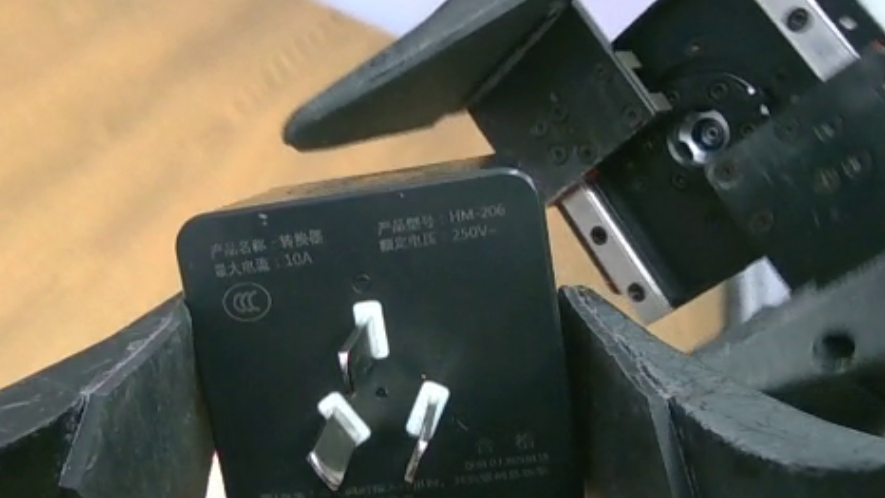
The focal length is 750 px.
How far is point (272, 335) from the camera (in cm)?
12.0
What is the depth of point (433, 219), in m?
0.117
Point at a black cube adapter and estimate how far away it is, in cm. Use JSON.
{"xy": [375, 314], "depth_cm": 11.8}
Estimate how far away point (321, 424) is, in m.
0.120
